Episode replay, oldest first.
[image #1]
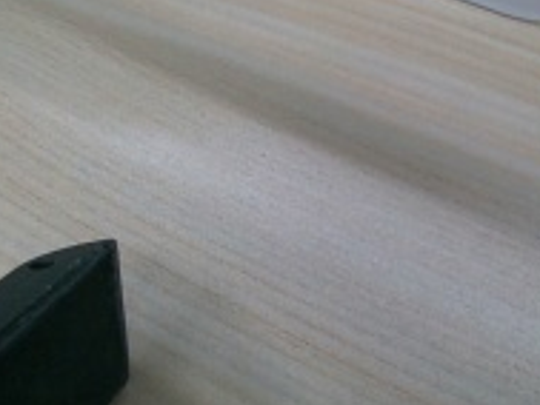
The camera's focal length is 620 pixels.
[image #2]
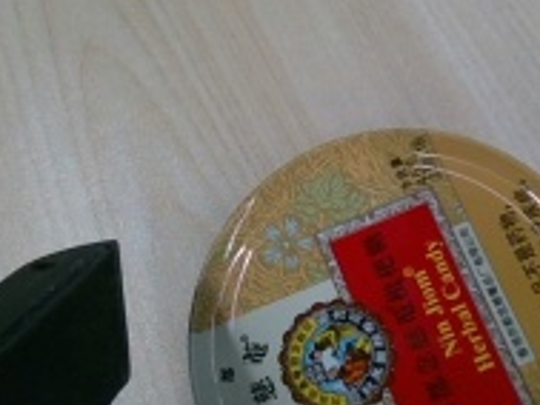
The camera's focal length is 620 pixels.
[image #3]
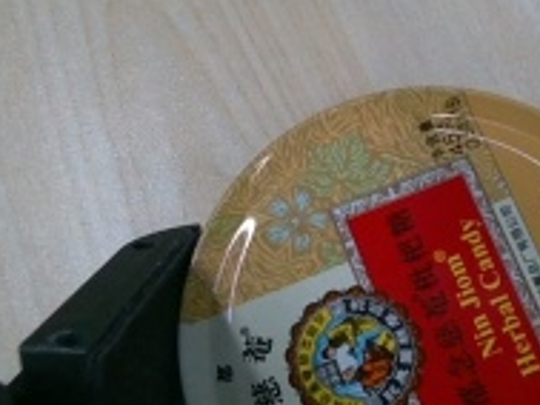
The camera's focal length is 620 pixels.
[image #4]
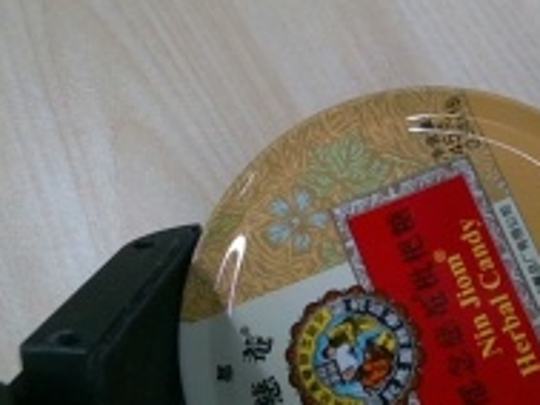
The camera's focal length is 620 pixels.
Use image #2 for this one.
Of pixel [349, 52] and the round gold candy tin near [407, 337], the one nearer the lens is the round gold candy tin near [407, 337].
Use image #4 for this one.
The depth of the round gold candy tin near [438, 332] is 6.9 cm.
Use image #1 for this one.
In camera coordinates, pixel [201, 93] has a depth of 12.5 cm.
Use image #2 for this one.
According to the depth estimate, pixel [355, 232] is 10.2 cm from the camera.
